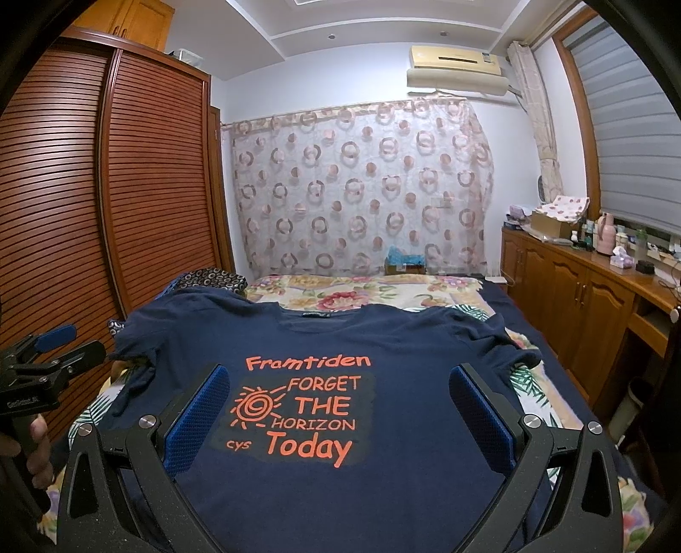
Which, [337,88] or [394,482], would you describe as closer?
[394,482]

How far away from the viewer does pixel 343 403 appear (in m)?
0.321

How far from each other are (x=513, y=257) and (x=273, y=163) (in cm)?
222.3

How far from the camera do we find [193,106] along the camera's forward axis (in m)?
1.075

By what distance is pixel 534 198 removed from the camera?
1.840 metres

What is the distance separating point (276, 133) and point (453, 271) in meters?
1.996

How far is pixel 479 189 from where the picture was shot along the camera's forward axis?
1.935m

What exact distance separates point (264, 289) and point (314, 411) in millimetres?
1219

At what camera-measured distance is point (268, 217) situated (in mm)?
2368

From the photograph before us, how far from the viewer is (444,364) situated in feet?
1.191

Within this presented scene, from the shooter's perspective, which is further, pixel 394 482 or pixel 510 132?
pixel 510 132

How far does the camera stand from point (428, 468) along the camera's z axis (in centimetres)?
21.2

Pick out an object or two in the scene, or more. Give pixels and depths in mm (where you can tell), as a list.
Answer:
- wooden cabinet [596, 298]
- bed [362, 294]: 1356 mm

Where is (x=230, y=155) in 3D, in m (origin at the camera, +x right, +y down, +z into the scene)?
(-1.073, -1.324, 2.244)

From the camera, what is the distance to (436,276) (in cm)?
158.6

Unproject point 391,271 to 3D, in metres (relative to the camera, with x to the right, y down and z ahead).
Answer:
(0.398, -0.159, 2.092)

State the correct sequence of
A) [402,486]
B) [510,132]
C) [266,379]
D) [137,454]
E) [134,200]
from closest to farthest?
[137,454], [402,486], [266,379], [134,200], [510,132]

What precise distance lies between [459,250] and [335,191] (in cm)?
117.2
